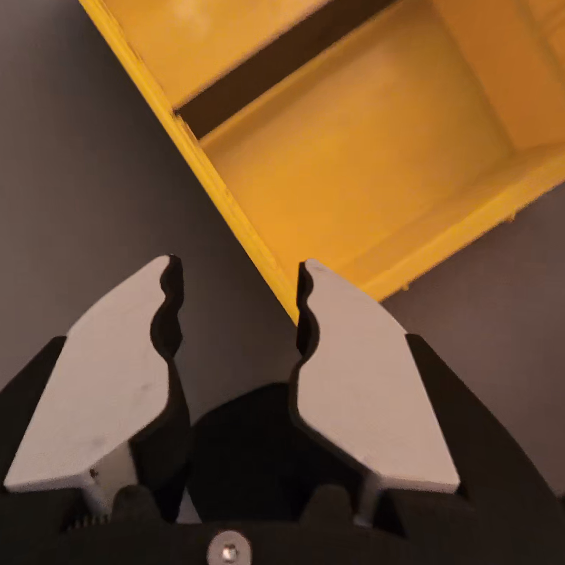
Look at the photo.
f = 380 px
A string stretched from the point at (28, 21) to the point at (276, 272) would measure 24.5 centimetres.
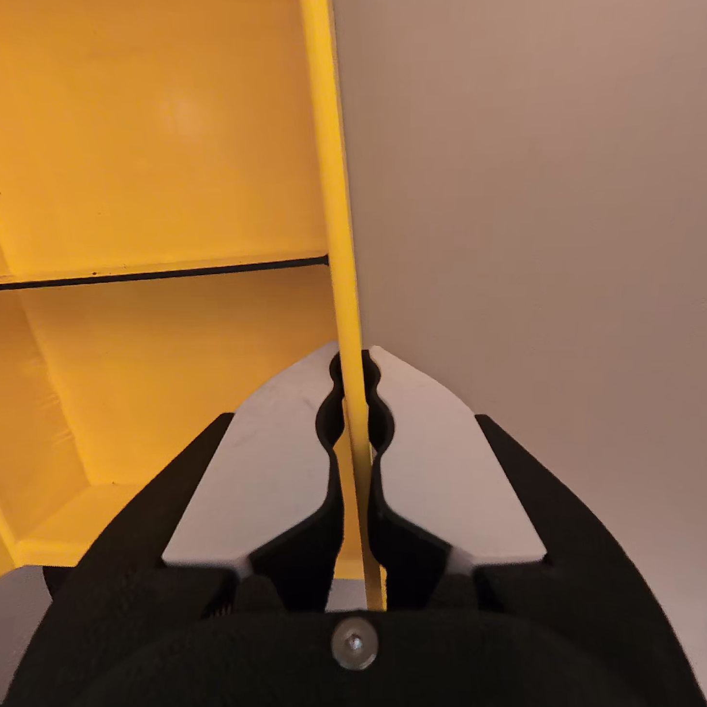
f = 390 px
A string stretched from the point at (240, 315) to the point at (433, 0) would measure 15.1 centimetres.
